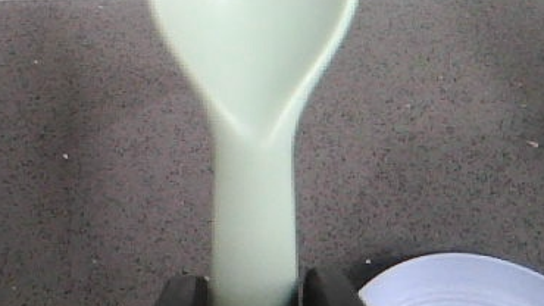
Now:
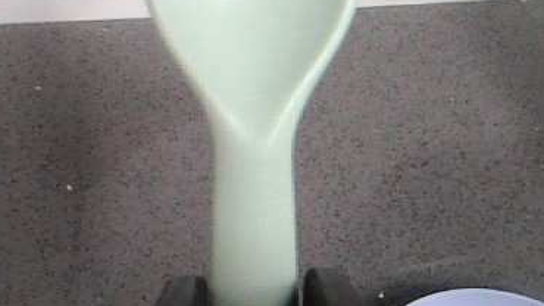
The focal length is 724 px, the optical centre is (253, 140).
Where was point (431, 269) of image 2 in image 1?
[417, 237]
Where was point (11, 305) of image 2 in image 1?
[8, 265]
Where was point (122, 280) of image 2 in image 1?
[117, 243]
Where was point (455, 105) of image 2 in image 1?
[443, 82]
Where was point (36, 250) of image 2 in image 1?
[33, 215]
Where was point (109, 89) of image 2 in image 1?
[105, 63]
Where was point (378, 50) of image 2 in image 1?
[369, 30]
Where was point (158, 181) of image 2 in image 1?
[152, 151]
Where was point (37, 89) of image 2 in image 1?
[35, 62]
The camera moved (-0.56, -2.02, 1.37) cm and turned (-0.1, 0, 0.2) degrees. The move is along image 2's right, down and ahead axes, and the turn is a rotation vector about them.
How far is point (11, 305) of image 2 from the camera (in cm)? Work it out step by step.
Match in image 1: (8, 265)
Lens distortion: small
Without the rotation = (8, 265) rotated by (0.1, 0, -0.2) degrees = (9, 265)
Parallax in y = 265 − 305 = -40 px
Pixels from centre = 265 − 140 = 125 px
Depth = (focal length × move down − pixels from centre × move ahead) / parallax = (724 × (-2.02) − 125 × 1.37) / (-40) = (-1462.48 − 171.25) / (-40) = -1633.73 / (-40) = 40.8 cm
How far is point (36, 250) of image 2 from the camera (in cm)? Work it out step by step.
Match in image 1: (33, 215)
Lens distortion: small
Without the rotation = (33, 215) rotated by (0.1, 0, -0.2) degrees = (33, 214)
Parallax in y = 214 − 250 = -36 px
Pixels from centre = 214 − 140 = 74 px
Depth = (focal length × move down − pixels from centre × move ahead) / parallax = (724 × (-2.02) − 74 × 1.37) / (-36) = (-1462.48 − 101.38) / (-36) = -1563.86 / (-36) = 43.4 cm
